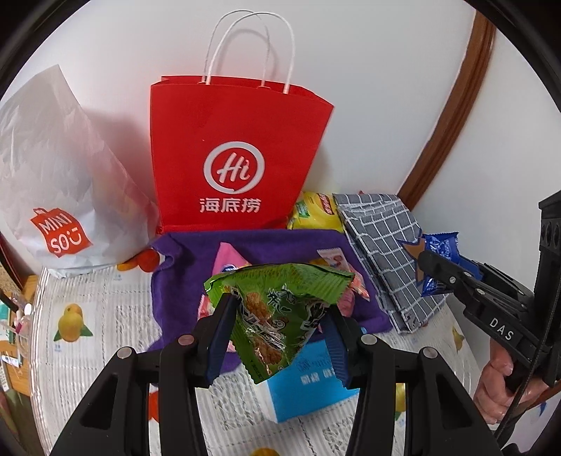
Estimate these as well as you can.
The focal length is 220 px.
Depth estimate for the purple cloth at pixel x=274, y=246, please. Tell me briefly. Approximately 15.5 in.
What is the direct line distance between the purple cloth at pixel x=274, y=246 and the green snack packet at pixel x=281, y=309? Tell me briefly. They're about 11.7 in apart.
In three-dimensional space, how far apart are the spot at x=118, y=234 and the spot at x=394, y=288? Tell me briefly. approx 18.2 in
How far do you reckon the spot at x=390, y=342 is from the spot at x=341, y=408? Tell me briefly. It comes to 6.0 in.
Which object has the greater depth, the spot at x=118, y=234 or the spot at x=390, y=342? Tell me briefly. I think the spot at x=390, y=342.
